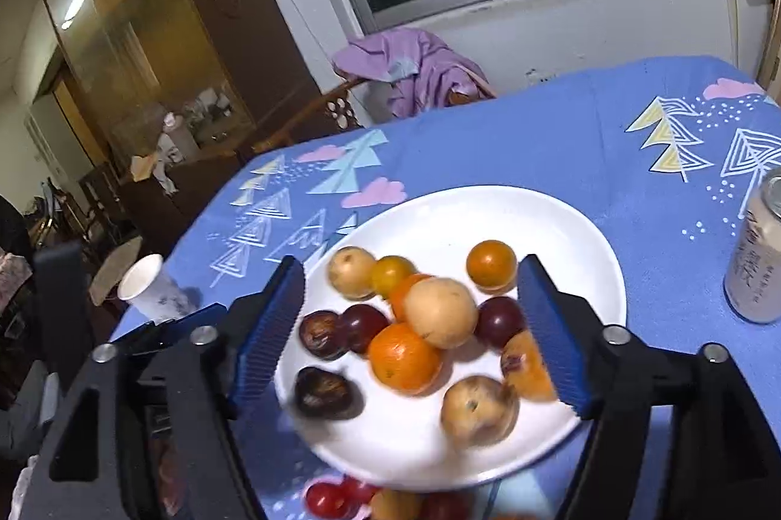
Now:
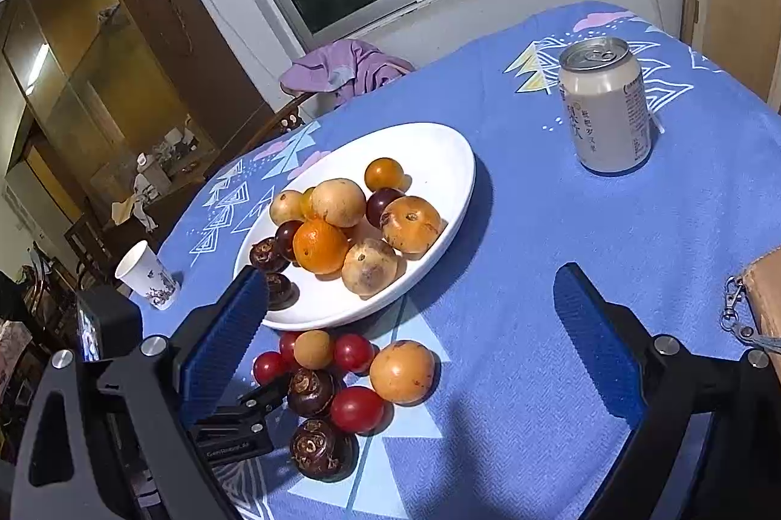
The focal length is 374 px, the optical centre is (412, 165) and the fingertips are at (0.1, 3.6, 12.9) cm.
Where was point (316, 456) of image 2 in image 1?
out of view
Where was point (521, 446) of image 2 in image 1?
out of view
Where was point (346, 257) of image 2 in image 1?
[445, 391]
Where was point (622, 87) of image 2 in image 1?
out of view
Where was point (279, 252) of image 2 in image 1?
[344, 346]
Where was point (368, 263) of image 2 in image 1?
[483, 418]
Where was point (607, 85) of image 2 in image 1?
out of view
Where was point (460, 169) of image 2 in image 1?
[605, 290]
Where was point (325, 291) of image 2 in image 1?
[403, 410]
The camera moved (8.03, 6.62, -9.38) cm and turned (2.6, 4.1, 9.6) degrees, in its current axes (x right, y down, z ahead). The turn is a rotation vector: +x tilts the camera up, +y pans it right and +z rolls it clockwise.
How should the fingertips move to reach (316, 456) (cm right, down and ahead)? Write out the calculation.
In image 1: out of view, so can't triangulate
Depth by eye ≈ 16.2 cm
Right of the camera ≈ -5.6 cm
Down from the camera ≈ 16.8 cm
From the fingertips = (right, down, depth) − fingertips = (-5.6, 16.8, 16.2) − (0.1, 3.6, 12.9) = (-5.7, 13.2, 3.3) cm
Between the fingers? no
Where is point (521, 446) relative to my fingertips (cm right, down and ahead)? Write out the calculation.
In image 1: out of view, so can't triangulate
Depth by eye ≈ 14.2 cm
Right of the camera ≈ 5.4 cm
Down from the camera ≈ 14.1 cm
From the fingertips = (right, down, depth) − fingertips = (5.4, 14.1, 14.2) − (0.1, 3.6, 12.9) = (5.3, 10.5, 1.3) cm
Between the fingers? no
